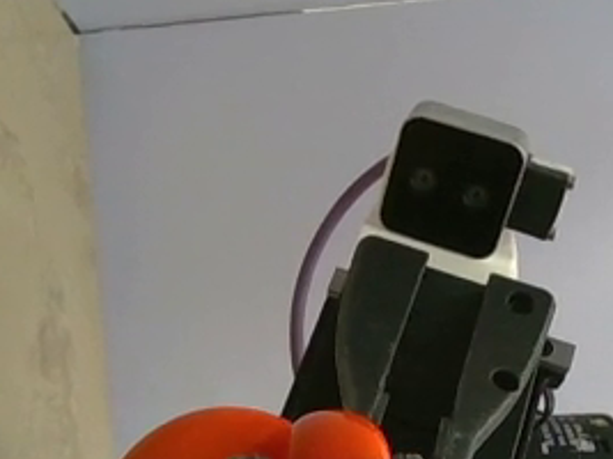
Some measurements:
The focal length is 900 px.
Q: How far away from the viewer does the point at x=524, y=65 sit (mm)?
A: 885 millimeters, roughly.
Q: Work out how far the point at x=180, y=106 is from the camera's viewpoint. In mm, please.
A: Looks like 876 millimeters.
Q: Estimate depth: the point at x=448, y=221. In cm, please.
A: Depth: 29.9 centimeters.
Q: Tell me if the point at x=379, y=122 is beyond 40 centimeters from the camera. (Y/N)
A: Y.
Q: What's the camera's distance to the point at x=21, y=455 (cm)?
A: Maybe 54.0 centimeters.
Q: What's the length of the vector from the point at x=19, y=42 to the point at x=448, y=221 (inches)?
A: About 18.1 inches, straight-line.
